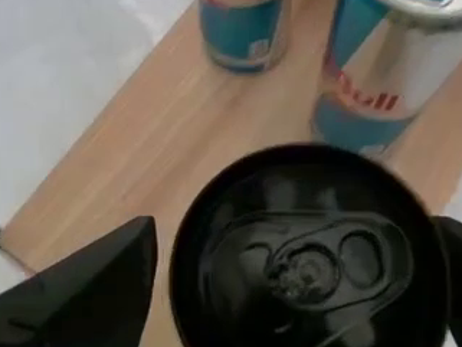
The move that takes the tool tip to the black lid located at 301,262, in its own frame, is 0.0 centimetres right, 0.1 centimetres down and 0.6 centimetres back.
